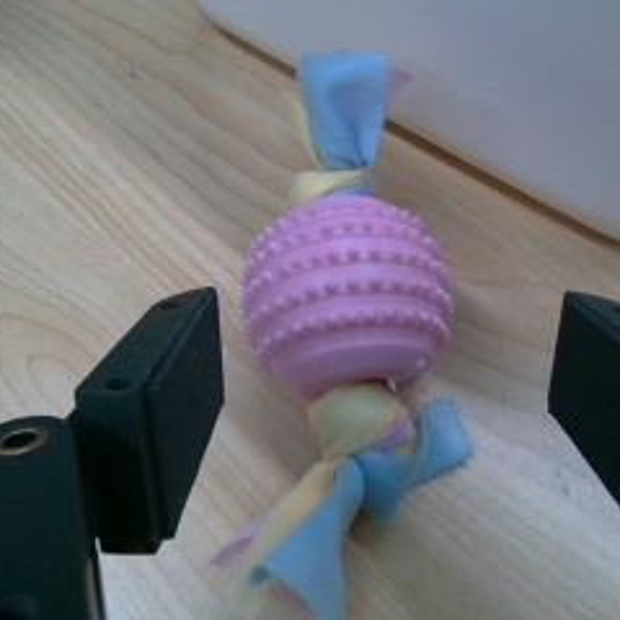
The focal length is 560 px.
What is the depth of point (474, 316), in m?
0.185
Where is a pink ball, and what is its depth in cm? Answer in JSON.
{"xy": [344, 298], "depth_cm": 12.9}
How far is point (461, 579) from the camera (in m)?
0.148
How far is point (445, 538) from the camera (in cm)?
15.3
